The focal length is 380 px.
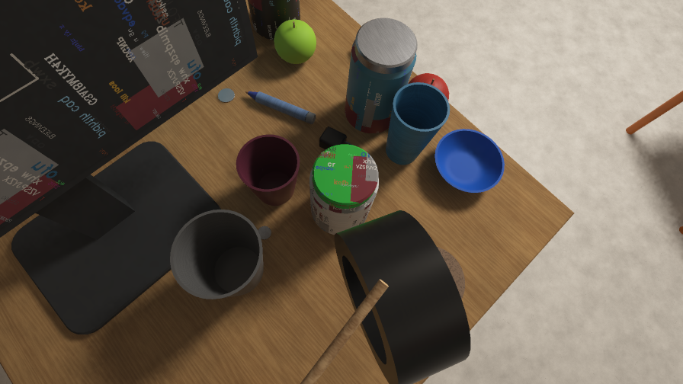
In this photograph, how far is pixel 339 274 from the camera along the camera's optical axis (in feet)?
1.613

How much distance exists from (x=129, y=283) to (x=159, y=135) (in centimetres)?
21.0

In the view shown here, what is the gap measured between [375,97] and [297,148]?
0.142 m

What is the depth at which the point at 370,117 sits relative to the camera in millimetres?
521

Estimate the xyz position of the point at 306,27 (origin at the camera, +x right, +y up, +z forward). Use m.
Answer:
(-0.051, 0.244, 0.563)

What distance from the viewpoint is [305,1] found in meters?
0.651

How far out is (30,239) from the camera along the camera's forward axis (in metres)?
0.475

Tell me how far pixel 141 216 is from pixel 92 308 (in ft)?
0.394

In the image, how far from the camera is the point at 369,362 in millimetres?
457

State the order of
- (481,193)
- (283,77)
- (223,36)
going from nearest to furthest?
(223,36)
(481,193)
(283,77)

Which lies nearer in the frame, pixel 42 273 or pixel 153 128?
pixel 153 128

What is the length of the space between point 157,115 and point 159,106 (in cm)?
1.2

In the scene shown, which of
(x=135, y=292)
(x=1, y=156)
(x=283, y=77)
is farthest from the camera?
(x=283, y=77)

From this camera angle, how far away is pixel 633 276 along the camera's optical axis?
1.192 m

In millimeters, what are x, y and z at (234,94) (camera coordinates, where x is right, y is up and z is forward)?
(-162, 147, 575)

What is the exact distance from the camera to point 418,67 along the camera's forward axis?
143.0 centimetres

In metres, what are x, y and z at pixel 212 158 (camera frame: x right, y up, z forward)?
(-0.183, 0.047, 0.539)

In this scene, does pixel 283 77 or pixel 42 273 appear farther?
pixel 283 77

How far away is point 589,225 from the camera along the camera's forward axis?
48.98 inches

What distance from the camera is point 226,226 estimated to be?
43.2cm

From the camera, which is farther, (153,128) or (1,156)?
(153,128)

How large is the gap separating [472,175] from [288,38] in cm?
33.2

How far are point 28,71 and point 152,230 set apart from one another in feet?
0.855
